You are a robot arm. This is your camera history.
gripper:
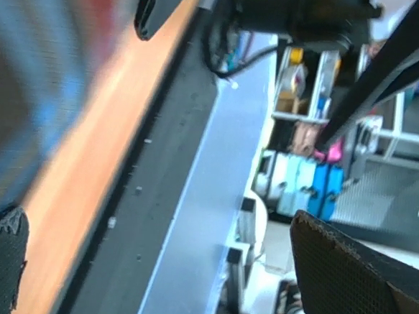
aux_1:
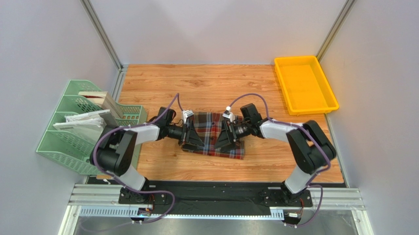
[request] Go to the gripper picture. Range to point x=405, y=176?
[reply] roughly 461.8 centimeters
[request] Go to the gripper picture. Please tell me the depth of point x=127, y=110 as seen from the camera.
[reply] roughly 30.8 centimeters
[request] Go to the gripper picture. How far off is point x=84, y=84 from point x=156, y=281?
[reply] roughly 24.1 centimeters
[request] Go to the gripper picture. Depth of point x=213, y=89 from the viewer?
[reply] roughly 50.9 centimeters
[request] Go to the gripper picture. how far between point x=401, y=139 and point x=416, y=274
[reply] roughly 487.5 centimeters
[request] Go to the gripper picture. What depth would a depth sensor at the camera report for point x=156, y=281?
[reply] roughly 42.9 centimeters
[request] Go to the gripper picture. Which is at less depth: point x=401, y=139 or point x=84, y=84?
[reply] point x=84, y=84
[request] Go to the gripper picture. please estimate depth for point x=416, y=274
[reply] roughly 10.0 centimeters
